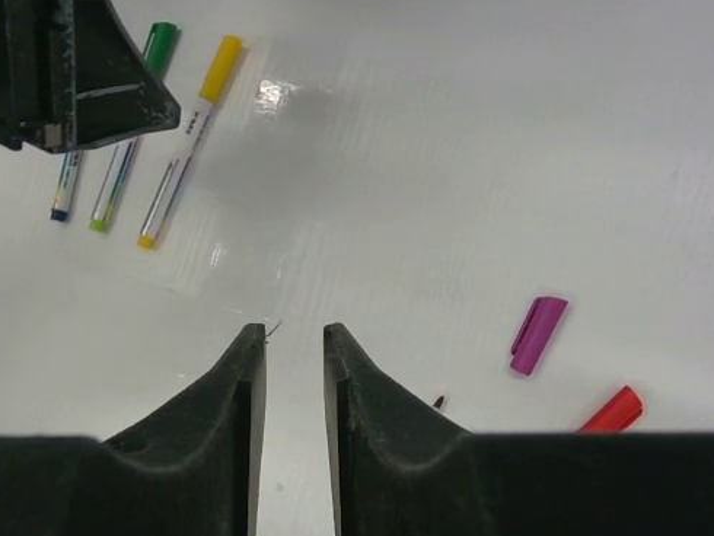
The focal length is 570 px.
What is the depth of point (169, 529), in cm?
5.5
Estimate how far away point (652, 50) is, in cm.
28.3
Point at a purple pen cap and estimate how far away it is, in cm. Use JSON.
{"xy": [545, 310], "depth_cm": 28.1}
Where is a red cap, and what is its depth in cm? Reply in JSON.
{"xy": [617, 415], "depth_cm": 26.8}
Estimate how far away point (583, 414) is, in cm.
27.9
